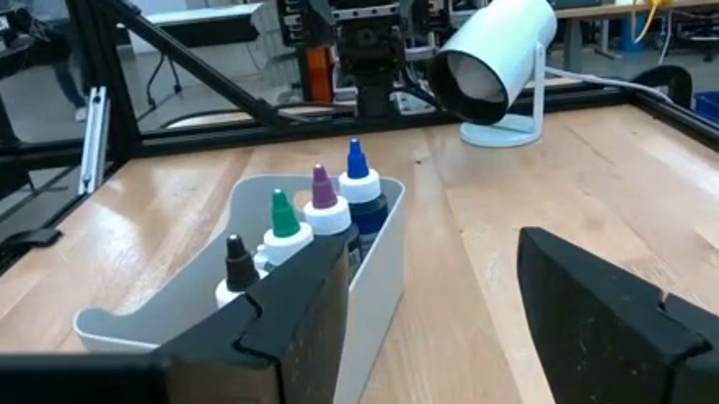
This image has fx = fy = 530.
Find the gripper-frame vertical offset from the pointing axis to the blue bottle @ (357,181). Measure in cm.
7.4 centimetres down.
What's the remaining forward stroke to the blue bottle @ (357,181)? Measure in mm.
About 207 millimetres.
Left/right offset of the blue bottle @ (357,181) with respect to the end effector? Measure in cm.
2.8 centimetres to the left.
